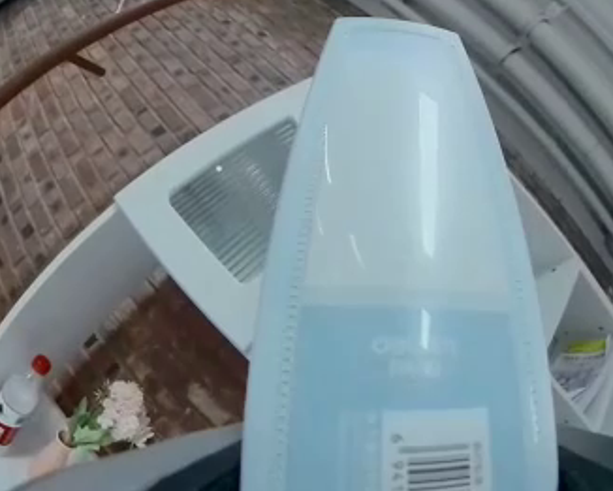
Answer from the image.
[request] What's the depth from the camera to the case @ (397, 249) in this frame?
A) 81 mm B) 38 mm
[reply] A
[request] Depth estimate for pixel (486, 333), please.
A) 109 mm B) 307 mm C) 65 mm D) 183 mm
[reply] C
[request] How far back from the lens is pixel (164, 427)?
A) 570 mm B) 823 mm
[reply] A
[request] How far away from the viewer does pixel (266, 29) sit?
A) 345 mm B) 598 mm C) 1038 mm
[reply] C
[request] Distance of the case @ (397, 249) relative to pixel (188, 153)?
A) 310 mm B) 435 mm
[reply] B
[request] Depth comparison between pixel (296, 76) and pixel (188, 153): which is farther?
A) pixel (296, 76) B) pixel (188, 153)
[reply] A
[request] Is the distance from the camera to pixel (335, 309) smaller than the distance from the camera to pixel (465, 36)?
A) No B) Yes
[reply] B
